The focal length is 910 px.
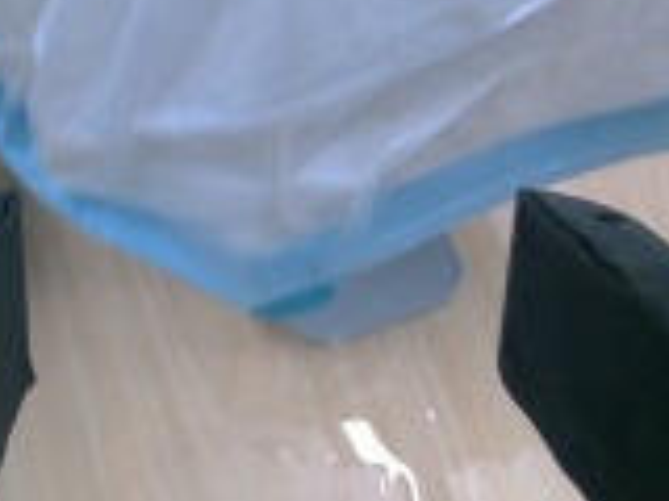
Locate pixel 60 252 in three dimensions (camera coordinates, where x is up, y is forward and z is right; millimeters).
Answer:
(-1, 348, -108)

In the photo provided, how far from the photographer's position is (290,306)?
0.203 metres

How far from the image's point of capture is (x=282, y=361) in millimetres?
347

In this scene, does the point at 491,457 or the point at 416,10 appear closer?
the point at 416,10

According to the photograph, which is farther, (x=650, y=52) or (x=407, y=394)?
(x=407, y=394)

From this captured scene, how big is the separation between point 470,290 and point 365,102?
0.219 meters

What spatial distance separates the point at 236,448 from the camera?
33.3 cm

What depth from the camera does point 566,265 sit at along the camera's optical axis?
95mm

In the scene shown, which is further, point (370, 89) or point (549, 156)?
point (549, 156)

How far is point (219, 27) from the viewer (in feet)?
0.481

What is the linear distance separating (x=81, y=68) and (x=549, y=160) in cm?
10.5

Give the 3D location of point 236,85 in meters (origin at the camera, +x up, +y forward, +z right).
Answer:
(0.028, 0.153, -0.017)

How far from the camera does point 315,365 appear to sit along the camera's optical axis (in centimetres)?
34.8

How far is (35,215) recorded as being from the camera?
0.353 m

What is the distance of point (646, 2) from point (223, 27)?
80 millimetres

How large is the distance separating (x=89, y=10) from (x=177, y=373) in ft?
0.696

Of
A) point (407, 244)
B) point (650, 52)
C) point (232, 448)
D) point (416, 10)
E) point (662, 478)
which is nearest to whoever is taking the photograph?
point (662, 478)

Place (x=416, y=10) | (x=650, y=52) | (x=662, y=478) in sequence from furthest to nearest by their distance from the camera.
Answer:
(x=650, y=52)
(x=416, y=10)
(x=662, y=478)

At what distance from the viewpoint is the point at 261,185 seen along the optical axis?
0.176 metres

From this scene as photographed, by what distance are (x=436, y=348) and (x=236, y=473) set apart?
0.090 meters

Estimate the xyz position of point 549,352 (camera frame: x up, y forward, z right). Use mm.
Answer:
(-10, 99, 22)

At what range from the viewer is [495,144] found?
19.8 cm

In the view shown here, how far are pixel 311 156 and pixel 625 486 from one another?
0.318ft
